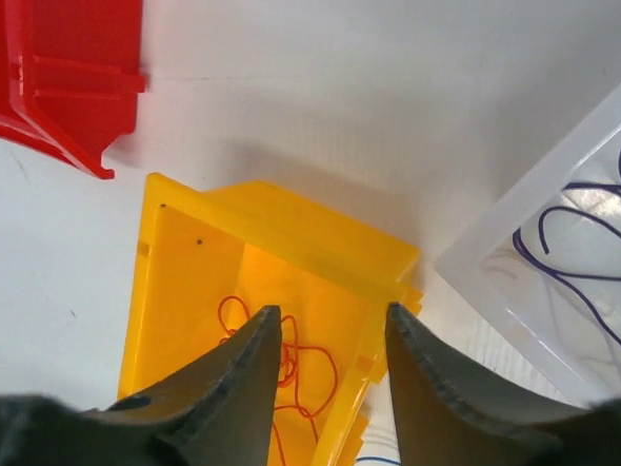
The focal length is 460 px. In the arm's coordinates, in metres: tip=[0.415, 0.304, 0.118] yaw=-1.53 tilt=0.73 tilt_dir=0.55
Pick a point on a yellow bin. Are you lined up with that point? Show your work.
Yellow bin: at (291, 253)
Spot straight below the gripper: (382, 270)
Gap right in the picture: about -0.025 m
Gap up in the picture: about 0.013 m
Picture right, in the arm's axes = (cos(yaw), sin(yaw)) = (cos(-1.53), sin(-1.53)) = (0.041, -0.999)
Picture up, in the arm's axes = (-sin(yaw), cos(yaw)) = (0.999, 0.041)
Move = gap right * picture right + gap up * picture up = -0.025 * (0.041, -0.999) + 0.013 * (0.999, 0.041) = (0.012, 0.026) m
Target = tip + move = (0.415, 0.304) + (0.012, 0.026) = (0.427, 0.330) m
Length of the move = sqrt(0.012^2 + 0.026^2) = 0.029 m
Lined up (within 0.02 m)? 0.029 >= 0.02, so no
